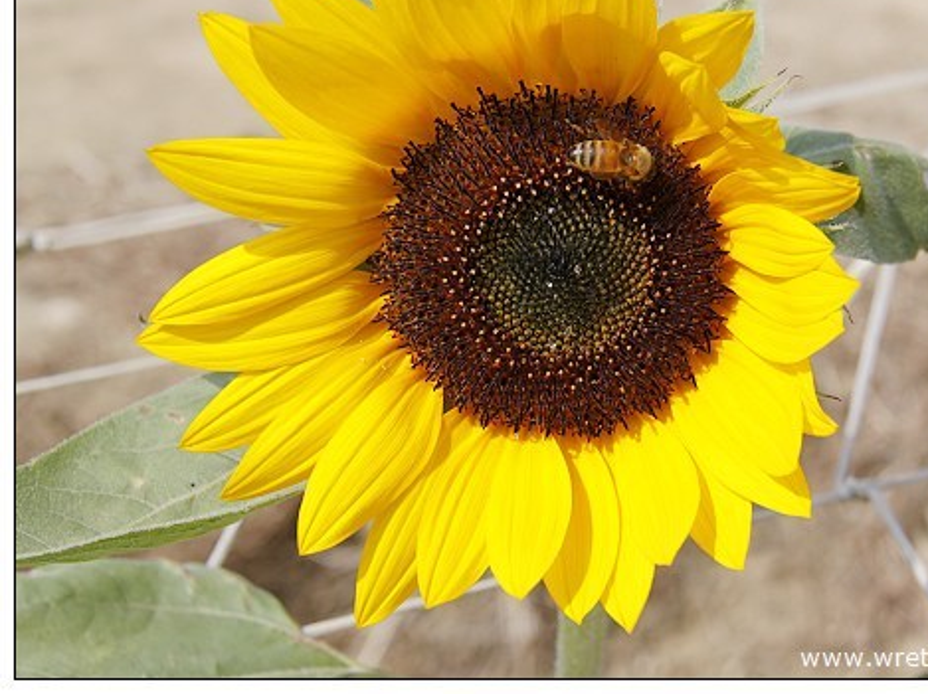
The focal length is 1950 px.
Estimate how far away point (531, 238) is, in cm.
57.7
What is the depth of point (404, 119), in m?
0.549
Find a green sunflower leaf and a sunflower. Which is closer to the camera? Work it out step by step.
Green sunflower leaf: at (159, 627), depth ≈ 67.1 cm
Sunflower: at (509, 277), depth ≈ 58.2 cm
Comparison: 58.2 < 67.1
Closer to the camera: sunflower
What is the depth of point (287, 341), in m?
0.562
